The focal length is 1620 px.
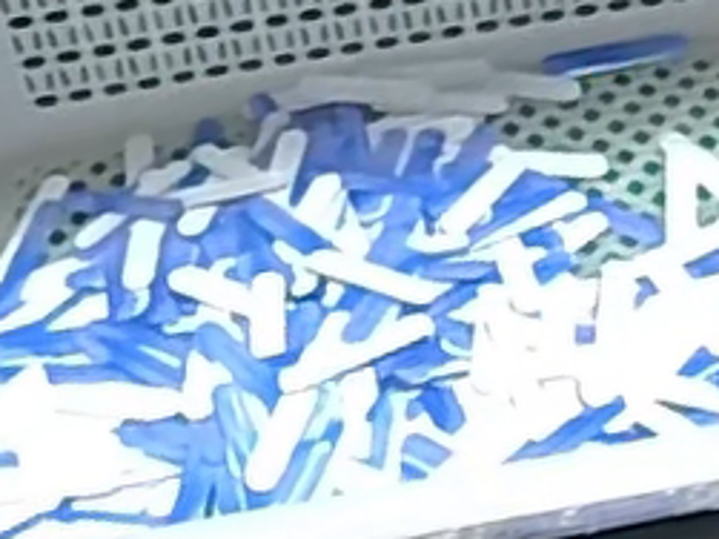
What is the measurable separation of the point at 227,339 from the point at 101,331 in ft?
0.165

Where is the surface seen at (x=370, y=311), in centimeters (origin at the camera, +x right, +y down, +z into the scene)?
(0.4, 1.3, 52.0)

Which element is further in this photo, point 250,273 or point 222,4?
point 222,4

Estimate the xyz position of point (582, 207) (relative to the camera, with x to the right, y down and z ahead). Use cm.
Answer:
(7.9, -2.2, 56.8)

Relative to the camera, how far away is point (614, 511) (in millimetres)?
471

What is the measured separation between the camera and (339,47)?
0.614 m

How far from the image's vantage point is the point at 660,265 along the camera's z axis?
1.781 feet

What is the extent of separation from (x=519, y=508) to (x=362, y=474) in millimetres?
52

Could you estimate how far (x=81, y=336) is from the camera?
548 mm

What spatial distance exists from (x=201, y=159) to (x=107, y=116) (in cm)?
4.5

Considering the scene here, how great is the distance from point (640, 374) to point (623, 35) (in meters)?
0.165

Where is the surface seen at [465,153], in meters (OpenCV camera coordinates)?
(0.038, -0.042, 0.581)

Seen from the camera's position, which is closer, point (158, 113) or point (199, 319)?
point (199, 319)

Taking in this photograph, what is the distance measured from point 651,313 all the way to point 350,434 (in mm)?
108

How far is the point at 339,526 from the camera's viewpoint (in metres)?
0.477

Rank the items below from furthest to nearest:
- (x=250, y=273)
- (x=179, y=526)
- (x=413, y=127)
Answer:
(x=413, y=127) → (x=250, y=273) → (x=179, y=526)

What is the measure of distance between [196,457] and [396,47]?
7.63 inches

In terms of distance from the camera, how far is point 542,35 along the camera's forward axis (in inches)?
24.42

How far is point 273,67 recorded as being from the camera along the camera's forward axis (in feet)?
2.022

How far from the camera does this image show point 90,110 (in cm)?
62.3

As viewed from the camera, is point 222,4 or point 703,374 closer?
point 703,374

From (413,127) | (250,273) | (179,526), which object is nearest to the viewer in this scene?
(179,526)

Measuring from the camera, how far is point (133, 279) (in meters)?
0.560
